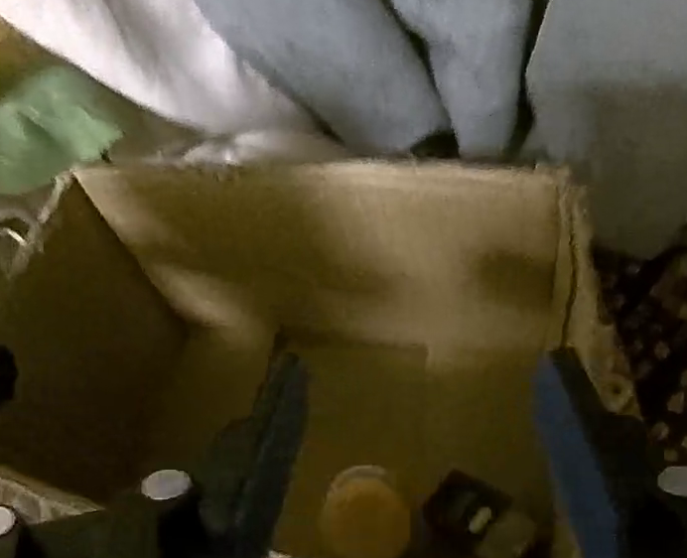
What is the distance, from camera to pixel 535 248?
24.7 cm

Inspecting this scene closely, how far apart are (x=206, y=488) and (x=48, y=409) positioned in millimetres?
214

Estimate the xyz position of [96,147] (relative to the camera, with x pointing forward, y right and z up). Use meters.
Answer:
(0.297, -0.131, 0.065)

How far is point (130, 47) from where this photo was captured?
314 mm

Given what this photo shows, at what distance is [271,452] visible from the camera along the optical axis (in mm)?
97

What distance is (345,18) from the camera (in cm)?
23.3

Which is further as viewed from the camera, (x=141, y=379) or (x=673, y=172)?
(x=141, y=379)

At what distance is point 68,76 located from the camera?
0.30 meters

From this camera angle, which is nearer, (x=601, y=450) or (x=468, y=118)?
(x=601, y=450)

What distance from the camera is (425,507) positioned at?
0.860 feet

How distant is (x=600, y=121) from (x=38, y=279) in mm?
254

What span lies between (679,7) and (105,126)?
0.27m

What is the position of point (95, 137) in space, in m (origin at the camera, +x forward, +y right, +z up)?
(0.297, -0.132, 0.070)

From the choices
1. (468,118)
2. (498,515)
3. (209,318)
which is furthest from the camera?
(209,318)

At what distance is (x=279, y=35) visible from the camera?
0.811 ft

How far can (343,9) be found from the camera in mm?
229

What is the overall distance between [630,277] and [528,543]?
7.19 inches

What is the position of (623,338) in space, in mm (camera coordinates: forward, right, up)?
(322, 158, -37)

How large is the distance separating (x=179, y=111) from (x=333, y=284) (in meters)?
0.14

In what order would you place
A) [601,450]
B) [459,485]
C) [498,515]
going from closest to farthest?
1. [601,450]
2. [498,515]
3. [459,485]

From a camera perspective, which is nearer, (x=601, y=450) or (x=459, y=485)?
(x=601, y=450)

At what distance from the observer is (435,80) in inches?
10.78

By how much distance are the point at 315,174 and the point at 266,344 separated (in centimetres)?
14.9
